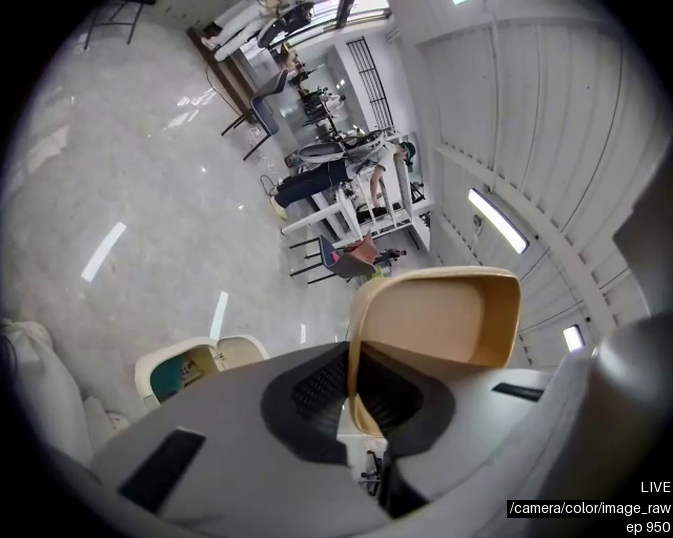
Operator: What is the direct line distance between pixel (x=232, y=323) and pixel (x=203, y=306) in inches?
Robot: 7.7 in
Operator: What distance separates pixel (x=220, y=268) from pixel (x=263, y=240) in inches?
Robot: 21.0 in
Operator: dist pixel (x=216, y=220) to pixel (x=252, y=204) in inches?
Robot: 19.1 in
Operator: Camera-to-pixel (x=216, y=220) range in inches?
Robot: 33.9 in
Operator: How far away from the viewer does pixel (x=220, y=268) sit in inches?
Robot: 31.9 in
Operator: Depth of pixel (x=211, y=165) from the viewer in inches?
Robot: 34.7 in
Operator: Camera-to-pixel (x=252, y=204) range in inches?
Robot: 50.0 in
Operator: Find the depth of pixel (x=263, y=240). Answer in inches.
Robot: 50.5 in
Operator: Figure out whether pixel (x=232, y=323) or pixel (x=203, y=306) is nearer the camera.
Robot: pixel (x=203, y=306)
